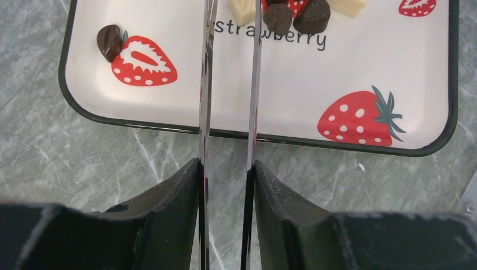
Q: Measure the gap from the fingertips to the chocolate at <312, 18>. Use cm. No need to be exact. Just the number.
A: 16
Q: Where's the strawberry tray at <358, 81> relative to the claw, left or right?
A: right
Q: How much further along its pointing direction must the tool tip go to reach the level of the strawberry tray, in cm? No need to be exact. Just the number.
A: 11
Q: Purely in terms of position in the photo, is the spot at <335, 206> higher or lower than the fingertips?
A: lower
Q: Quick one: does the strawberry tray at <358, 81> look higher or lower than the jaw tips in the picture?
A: higher
